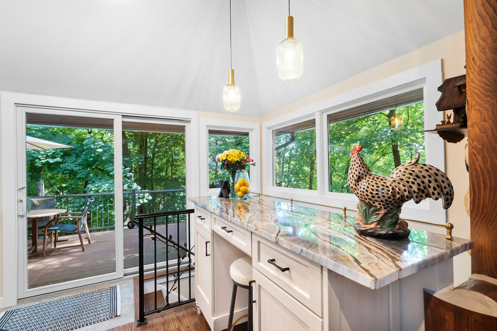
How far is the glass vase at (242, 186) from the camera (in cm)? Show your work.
Edges: (241, 169), (241, 197)
True size ≈ 25.7 cm
Size in pixels = 197 - 169 = 28 px
Focal length ≈ 230 px
Depth = focal length × true size / size in pixels = 230 × 25.7 / 28 = 211.1 cm
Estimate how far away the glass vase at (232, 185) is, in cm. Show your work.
Edges: (232, 172), (233, 196)
True size ≈ 23.1 cm
Size in pixels = √((233 - 232)² + (196 - 172)²) = 24 px
Depth = focal length × true size / size in pixels = 230 × 23.1 / 24 = 221.4 cm
